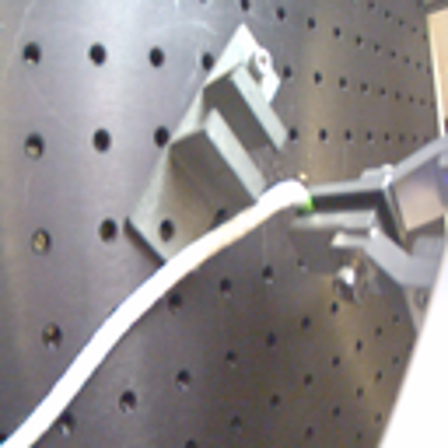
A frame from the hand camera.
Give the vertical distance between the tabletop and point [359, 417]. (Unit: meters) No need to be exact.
0.00
